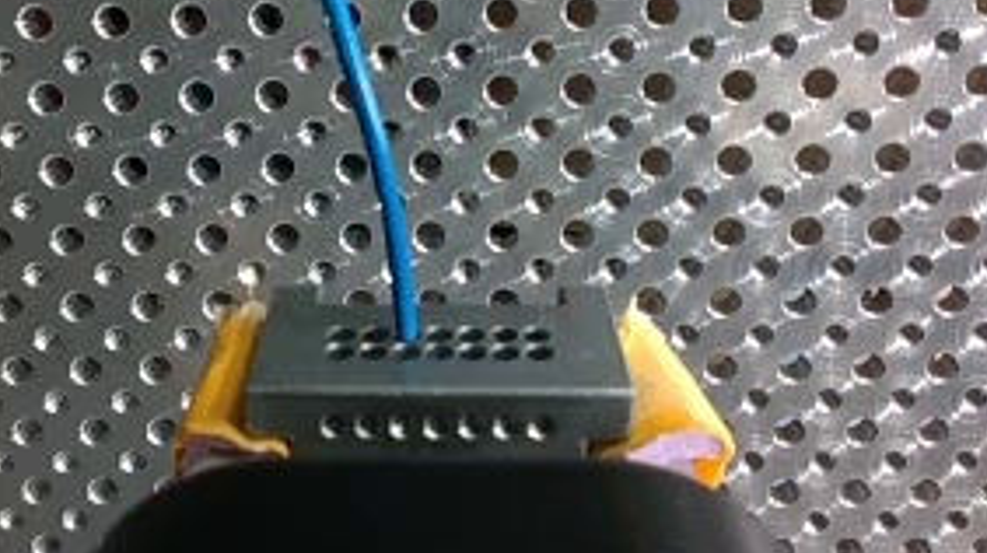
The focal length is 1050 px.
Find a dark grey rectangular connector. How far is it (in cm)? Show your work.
Pixel: (509, 383)
Opposite edges: (253, 372), (628, 372)
Size in pixels = 628 - 253 = 375 px
Physical size ≈ 4.0 cm
Distance = focal length · physical size / size in pixels = 1050 · 4.0 / 375 = 11.2 cm
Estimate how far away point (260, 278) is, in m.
0.30
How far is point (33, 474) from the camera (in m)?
0.32
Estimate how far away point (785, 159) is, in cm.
27.5
